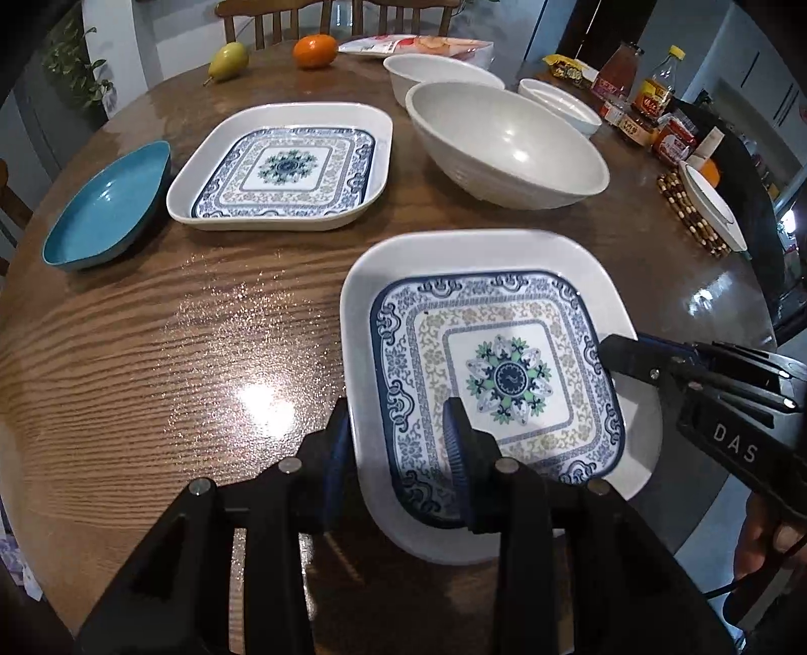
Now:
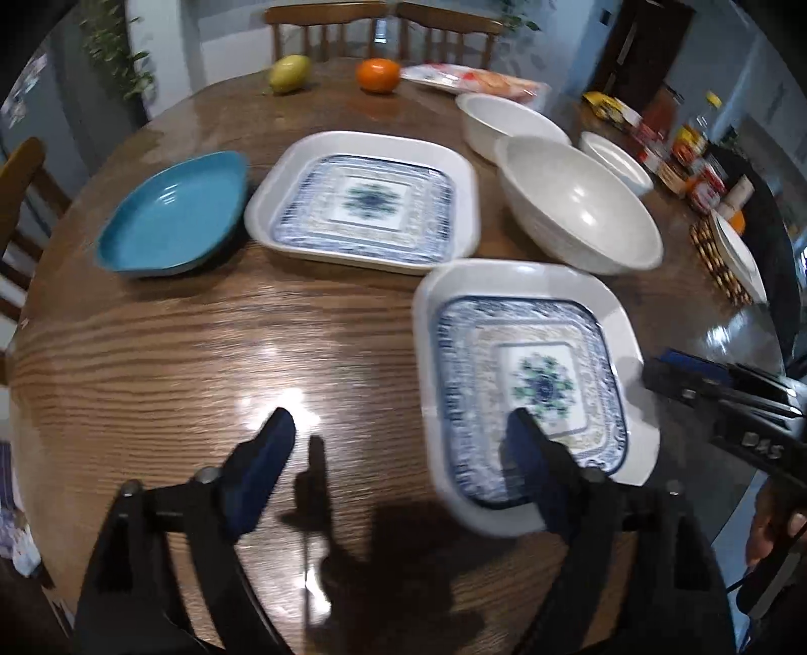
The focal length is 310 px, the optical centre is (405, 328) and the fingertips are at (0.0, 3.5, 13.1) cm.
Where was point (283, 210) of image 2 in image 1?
[203, 188]
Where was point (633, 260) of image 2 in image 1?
[575, 190]
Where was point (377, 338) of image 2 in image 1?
[281, 298]
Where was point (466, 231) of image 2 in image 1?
[377, 180]
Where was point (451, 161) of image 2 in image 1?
[372, 118]
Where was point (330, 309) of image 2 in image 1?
[237, 274]
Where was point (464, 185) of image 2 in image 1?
[385, 139]
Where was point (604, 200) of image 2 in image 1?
[540, 137]
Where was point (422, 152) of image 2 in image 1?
[344, 114]
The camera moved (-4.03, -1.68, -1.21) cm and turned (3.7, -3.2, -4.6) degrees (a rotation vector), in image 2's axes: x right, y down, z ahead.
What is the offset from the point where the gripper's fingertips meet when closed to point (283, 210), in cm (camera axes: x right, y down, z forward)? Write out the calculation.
Same point in image 1: (203, 188)
Lens distortion: too large to triangulate
Depth ≈ 20.2 cm
Right of the camera ≈ -8.9 cm
Down from the camera ≈ -8.6 cm
Offset = (right, down, depth) − fingertips = (-8.9, -8.6, 20.2) − (0.0, 3.5, 13.1) = (-8.9, -12.1, 7.1) cm
Between the fingers? no
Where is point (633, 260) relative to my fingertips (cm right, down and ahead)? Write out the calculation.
Same point in image 1: (575, 190)
Lens distortion: too large to triangulate
Depth ≈ 16.7 cm
Right of the camera ≈ 15.7 cm
Down from the camera ≈ -4.7 cm
Offset = (right, down, depth) − fingertips = (15.7, -4.7, 16.7) − (0.0, 3.5, 13.1) = (15.7, -8.2, 3.6) cm
Between the fingers? no
